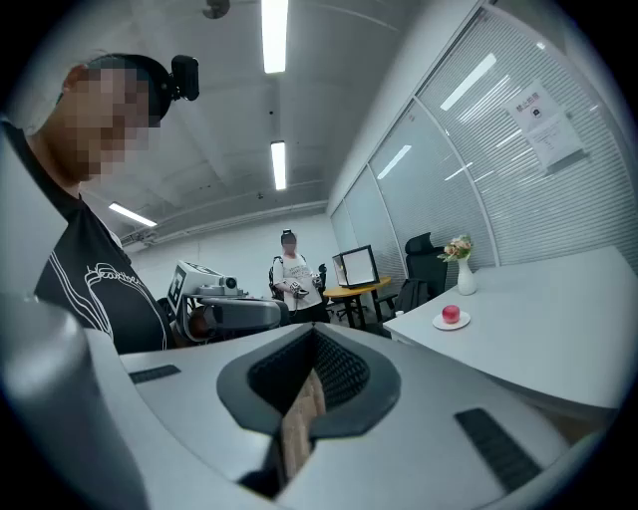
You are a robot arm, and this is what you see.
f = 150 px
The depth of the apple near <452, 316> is 0.44 m.
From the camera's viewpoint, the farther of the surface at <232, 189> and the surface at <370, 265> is the surface at <232, 189>.
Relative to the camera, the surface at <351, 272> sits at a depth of 1.93 m.
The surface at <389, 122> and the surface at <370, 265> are 1.80 m apart.
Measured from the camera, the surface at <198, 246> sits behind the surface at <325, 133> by 1.15 m.
